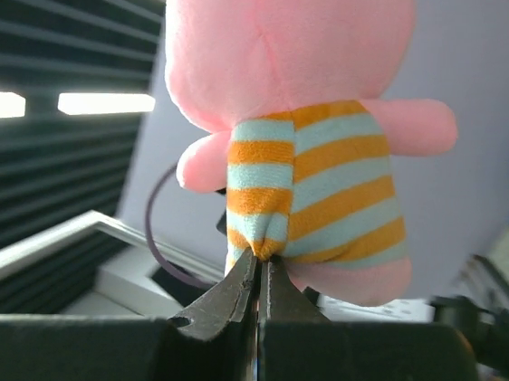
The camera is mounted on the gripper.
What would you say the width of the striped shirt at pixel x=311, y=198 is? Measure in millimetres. Somewhere near 63 millimetres.
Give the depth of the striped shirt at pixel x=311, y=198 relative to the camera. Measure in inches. It's roughly 5.0 inches from the lens.
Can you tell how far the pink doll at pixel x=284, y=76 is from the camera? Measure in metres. Close to 0.128 metres.
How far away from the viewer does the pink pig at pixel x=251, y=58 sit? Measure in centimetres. I'd estimate 12.9 centimetres.
